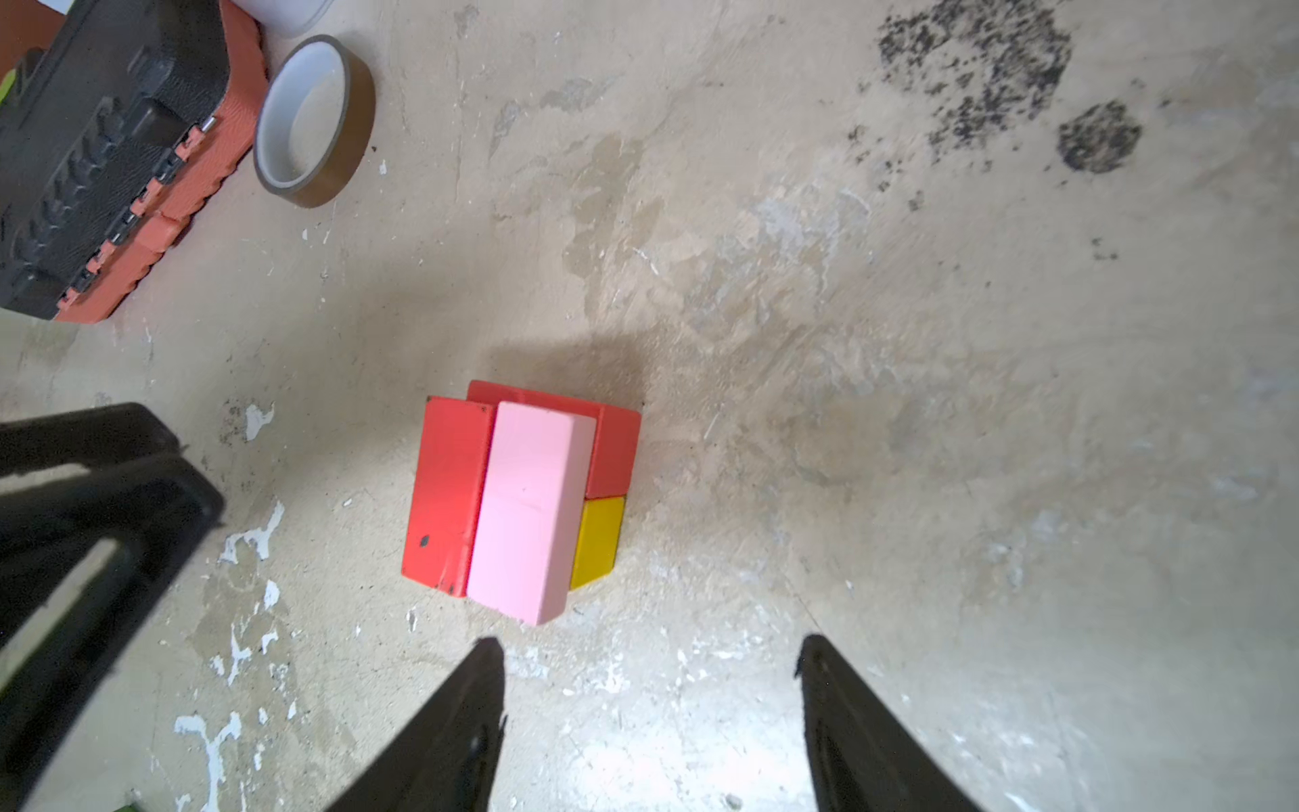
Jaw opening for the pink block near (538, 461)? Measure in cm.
3.2 centimeters
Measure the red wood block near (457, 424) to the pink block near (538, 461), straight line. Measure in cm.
3.6 centimeters
